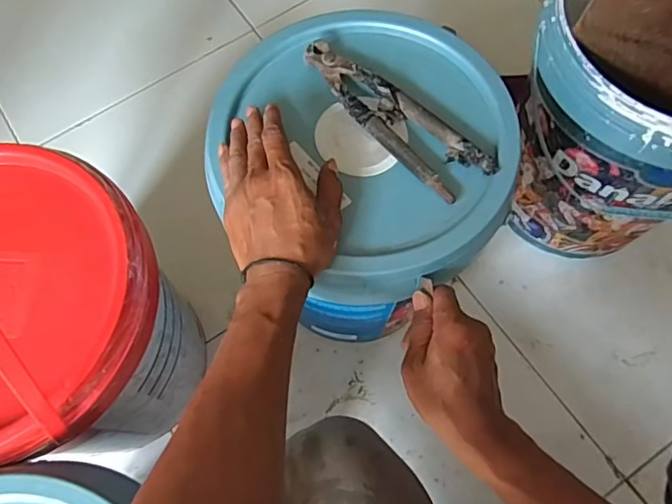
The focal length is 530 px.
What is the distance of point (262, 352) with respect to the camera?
0.37 meters

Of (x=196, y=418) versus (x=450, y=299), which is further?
(x=450, y=299)

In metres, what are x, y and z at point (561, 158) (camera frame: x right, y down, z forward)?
(0.277, -0.115, 0.666)

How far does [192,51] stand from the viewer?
1.02 metres

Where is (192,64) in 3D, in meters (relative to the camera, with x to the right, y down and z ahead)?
(-0.274, -0.357, 1.002)

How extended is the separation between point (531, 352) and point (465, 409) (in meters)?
0.44

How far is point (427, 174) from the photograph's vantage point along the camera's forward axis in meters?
0.50

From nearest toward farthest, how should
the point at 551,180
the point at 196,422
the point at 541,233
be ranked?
the point at 196,422
the point at 551,180
the point at 541,233

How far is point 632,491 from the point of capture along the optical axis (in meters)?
0.73

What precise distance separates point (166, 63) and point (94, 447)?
71.5cm

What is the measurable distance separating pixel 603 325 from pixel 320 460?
20.83 inches

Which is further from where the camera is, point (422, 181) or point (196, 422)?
point (422, 181)

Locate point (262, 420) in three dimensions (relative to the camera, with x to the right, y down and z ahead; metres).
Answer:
(-0.048, 0.110, 0.341)

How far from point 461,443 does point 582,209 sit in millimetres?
431

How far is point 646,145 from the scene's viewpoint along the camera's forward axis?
54.8 centimetres

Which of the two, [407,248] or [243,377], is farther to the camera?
[407,248]

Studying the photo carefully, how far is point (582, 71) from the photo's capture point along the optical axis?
552 millimetres

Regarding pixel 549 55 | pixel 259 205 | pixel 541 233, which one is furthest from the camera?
pixel 541 233

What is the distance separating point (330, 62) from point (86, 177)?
10.47 inches

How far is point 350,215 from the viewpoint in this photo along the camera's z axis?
508mm

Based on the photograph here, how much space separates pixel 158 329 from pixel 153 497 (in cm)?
32.0

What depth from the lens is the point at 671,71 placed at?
560mm

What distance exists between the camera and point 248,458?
0.32m
